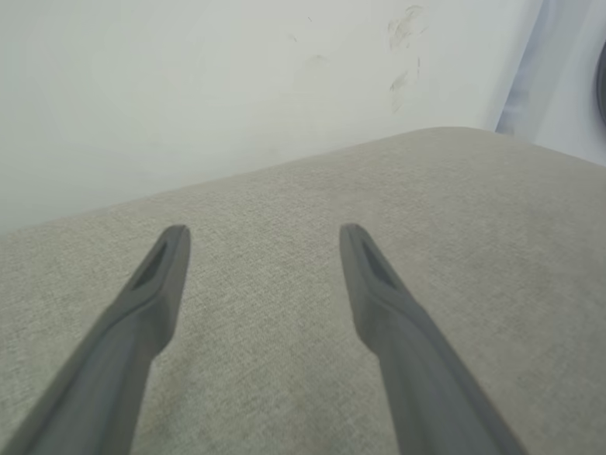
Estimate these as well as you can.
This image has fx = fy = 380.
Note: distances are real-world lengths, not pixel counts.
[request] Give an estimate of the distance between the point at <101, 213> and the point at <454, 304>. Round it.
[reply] 10 inches
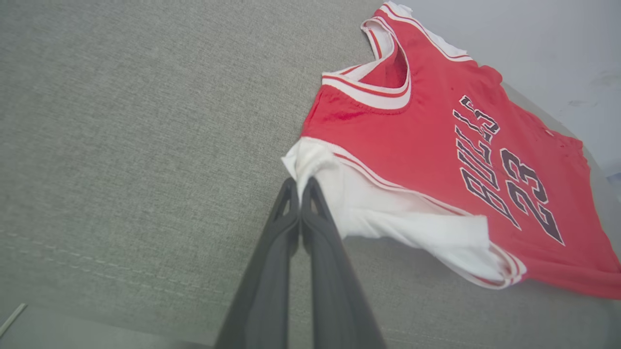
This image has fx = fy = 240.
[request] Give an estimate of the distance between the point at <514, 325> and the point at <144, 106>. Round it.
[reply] 14 inches
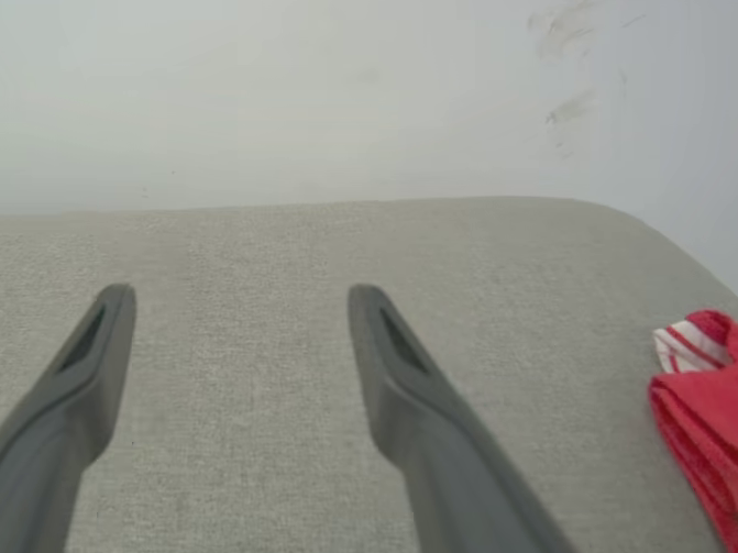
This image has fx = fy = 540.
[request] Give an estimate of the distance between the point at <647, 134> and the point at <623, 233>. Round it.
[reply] 10 inches
